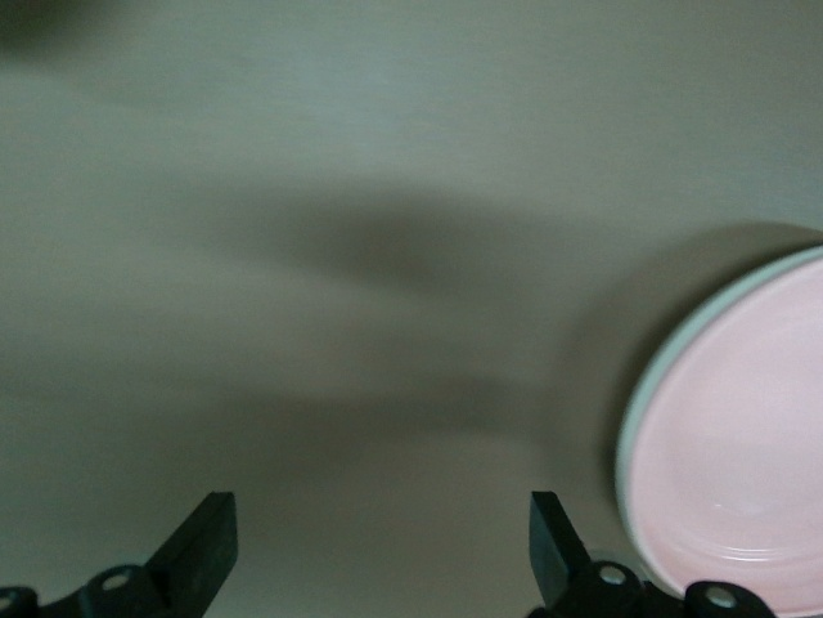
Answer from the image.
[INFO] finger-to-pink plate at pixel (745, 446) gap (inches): 7.8
